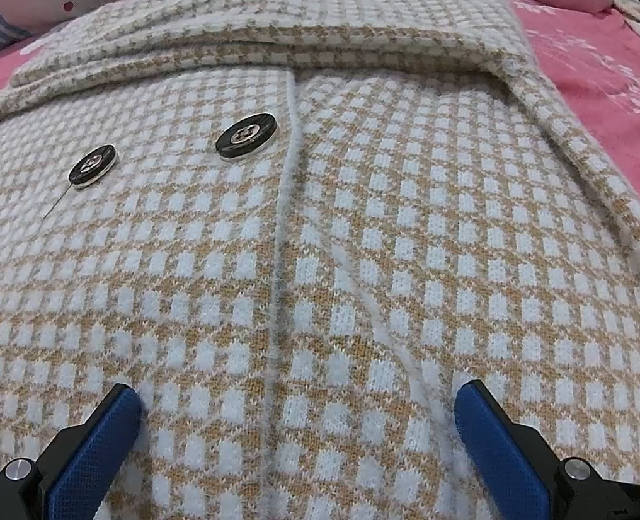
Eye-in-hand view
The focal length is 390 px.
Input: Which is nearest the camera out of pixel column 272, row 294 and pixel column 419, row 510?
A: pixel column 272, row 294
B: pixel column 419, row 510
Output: B
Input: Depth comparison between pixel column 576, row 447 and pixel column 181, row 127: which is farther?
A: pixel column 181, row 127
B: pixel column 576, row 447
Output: A
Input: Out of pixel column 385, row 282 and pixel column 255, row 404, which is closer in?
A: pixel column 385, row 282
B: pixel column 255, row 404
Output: B
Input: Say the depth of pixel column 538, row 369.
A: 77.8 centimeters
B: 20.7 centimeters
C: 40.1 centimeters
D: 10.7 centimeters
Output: D
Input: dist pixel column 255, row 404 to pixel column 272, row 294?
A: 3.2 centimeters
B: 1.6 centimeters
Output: A
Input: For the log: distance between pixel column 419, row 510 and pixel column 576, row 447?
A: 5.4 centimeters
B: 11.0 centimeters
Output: A
